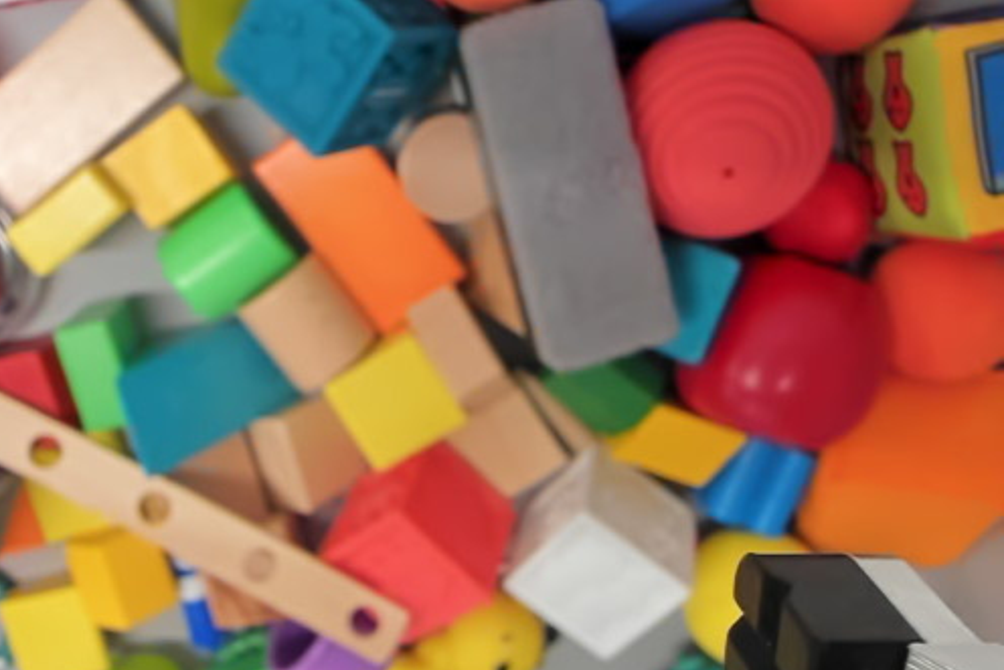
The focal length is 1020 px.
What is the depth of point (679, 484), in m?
0.475
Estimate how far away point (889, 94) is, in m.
0.404
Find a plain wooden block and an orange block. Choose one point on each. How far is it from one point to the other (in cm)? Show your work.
Plain wooden block: pixel (102, 67), depth ≈ 41.0 cm
Orange block: pixel (345, 199), depth ≈ 42.4 cm
Gap across the image ≈ 10.9 cm
Depth gap = 42.4 - 41.0 = 1.4 cm
Straight-line distance = √(gap across the image² + depth gap²) = √(10.9² + 1.4²) = 11.0 cm
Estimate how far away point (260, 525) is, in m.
0.459
